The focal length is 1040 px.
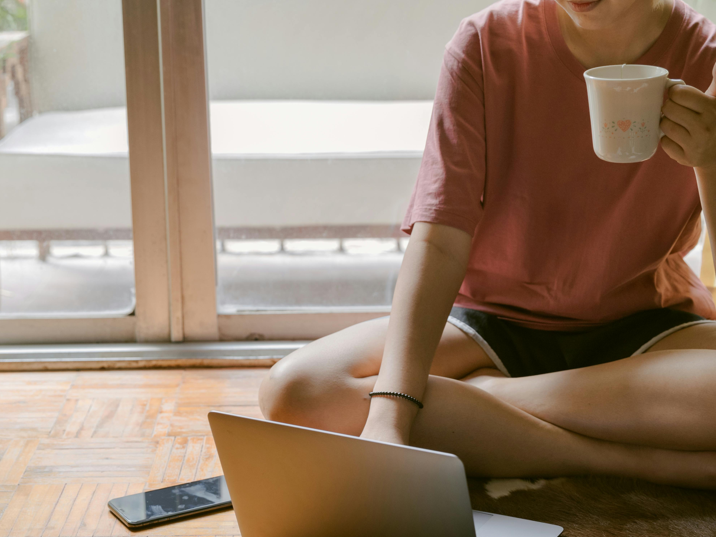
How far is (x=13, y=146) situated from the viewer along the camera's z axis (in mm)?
1943

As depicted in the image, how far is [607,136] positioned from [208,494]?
29.0 inches

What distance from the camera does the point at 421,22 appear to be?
1.94 metres

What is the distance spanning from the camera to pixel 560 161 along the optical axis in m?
1.43

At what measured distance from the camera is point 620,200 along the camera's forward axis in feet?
4.71

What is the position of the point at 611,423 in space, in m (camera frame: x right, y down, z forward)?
(0.34, 0.21, 1.38)

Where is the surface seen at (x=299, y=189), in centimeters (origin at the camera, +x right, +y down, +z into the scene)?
(-11, -15, 202)

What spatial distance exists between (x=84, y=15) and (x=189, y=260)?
488 millimetres

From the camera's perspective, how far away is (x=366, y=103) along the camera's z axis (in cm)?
198

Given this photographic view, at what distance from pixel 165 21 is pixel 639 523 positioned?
120 centimetres

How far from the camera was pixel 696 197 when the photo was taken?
1.44 metres

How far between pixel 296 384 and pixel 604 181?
507 mm

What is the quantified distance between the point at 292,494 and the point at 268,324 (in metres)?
0.95

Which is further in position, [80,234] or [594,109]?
[80,234]

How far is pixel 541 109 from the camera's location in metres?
1.42

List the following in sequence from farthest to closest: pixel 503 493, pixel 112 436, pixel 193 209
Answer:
pixel 193 209 > pixel 112 436 > pixel 503 493

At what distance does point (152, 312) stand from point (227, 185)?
29 cm

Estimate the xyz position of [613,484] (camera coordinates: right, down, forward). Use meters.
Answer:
(0.34, 0.29, 1.38)

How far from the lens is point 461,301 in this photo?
1555 mm

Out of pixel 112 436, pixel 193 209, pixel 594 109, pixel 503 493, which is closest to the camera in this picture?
pixel 594 109

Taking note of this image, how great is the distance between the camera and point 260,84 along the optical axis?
1959mm

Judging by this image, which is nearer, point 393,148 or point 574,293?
point 574,293
